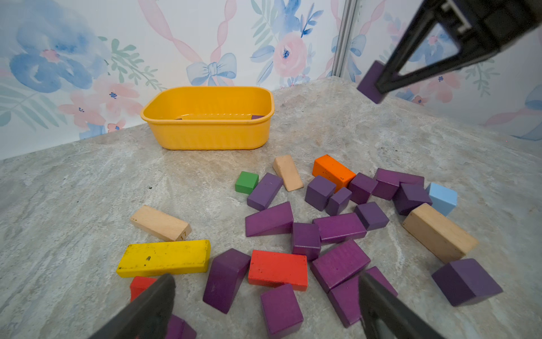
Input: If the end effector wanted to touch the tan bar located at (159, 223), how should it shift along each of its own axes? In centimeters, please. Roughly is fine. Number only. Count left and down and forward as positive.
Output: [+13, +7, +12]
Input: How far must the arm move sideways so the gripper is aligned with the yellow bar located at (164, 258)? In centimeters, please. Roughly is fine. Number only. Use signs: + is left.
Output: +11
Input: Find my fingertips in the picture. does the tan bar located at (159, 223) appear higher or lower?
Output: higher
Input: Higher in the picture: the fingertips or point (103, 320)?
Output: the fingertips
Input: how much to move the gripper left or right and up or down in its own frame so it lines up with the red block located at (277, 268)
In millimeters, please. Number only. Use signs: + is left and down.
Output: [-10, +84]
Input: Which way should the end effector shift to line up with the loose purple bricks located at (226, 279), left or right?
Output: left
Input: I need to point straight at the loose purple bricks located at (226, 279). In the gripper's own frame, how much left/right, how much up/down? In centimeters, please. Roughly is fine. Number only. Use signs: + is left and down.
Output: [+4, +8]
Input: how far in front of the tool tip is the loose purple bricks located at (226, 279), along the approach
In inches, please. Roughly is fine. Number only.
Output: 2
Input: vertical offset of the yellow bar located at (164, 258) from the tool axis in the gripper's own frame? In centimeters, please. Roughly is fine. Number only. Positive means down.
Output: +8
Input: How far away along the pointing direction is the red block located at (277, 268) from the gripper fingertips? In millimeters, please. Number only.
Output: 71
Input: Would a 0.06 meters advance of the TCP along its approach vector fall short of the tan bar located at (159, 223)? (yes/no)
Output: yes
